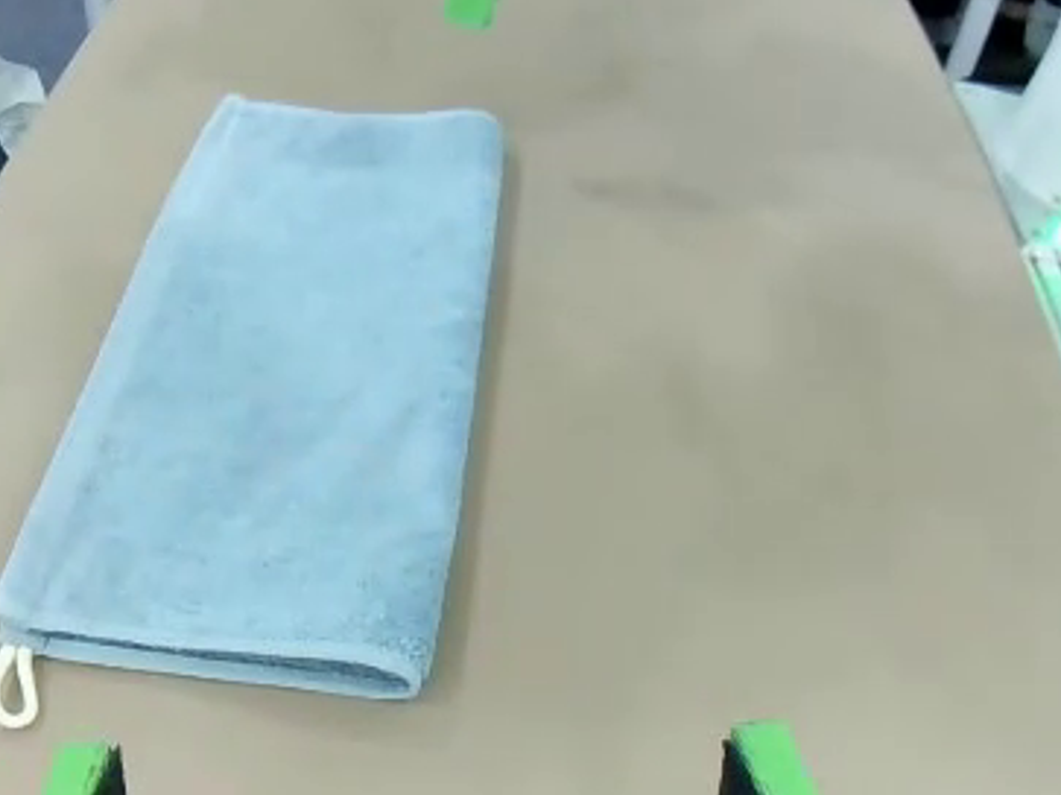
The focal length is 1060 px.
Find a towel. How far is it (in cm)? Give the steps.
Position in the image: (270, 434)
Endpoints: (79, 398), (470, 450)
Size in pixels = √((470 − 79)² + (450 − 398)²) = 394 px
True size ≈ 17.8 cm
Distance from the camera = focal length × true size ÷ size in pixels = 1060 × 17.8 ÷ 394 = 47.9 cm
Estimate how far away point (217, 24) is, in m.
0.664
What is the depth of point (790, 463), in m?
0.456
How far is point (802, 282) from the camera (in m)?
0.529
